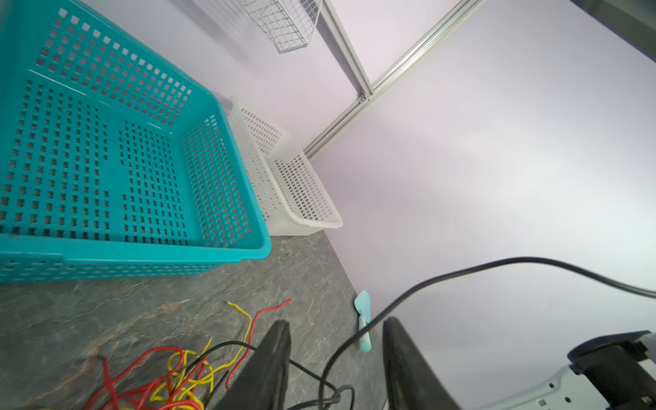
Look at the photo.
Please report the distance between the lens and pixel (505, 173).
About 65.4 cm.
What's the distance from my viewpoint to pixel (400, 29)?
69.8 cm, roughly.
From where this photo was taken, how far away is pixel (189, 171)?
Estimated at 41.1 cm.
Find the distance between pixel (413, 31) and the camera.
72.7 cm.
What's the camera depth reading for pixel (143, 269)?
Its depth is about 24.1 cm.
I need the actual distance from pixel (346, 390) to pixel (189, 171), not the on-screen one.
Just about 47.6 cm.
